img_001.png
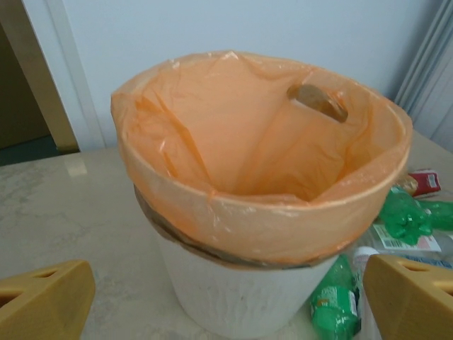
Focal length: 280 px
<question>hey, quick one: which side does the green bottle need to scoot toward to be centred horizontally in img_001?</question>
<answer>Left</answer>
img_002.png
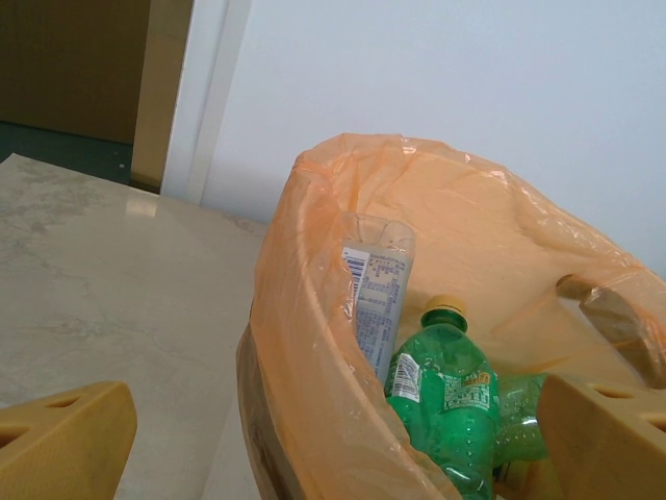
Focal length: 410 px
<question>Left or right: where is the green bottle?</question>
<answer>Right</answer>
